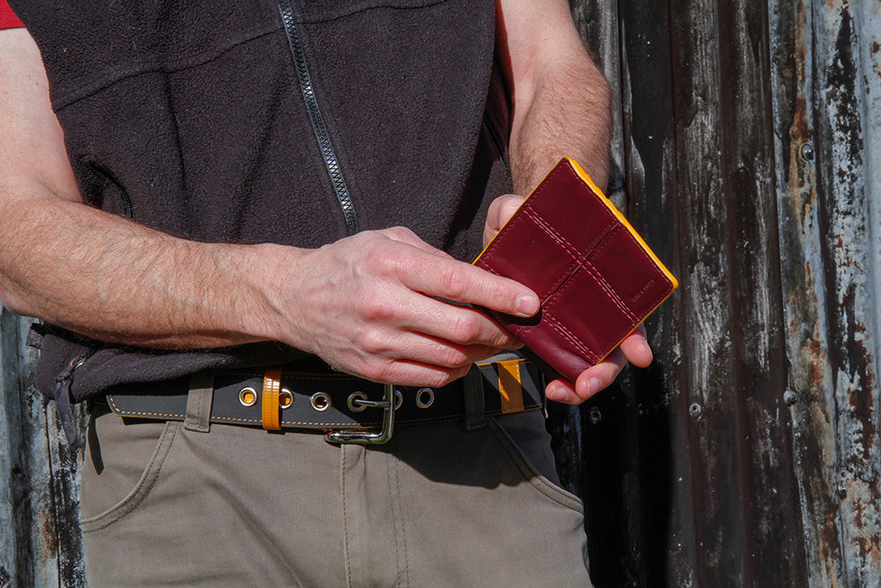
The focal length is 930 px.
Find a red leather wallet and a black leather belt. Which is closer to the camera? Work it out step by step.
Red leather wallet: pixel (576, 271), depth ≈ 58.3 cm
Black leather belt: pixel (332, 398), depth ≈ 69.7 cm
Compare the depths: 58.3 < 69.7
Closer: red leather wallet
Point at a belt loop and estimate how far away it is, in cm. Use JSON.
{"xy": [474, 399], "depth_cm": 73.2}
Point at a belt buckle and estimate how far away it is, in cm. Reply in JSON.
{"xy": [371, 436], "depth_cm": 69.0}
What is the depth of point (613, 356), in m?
0.612
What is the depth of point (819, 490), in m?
0.986
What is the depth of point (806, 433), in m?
0.983
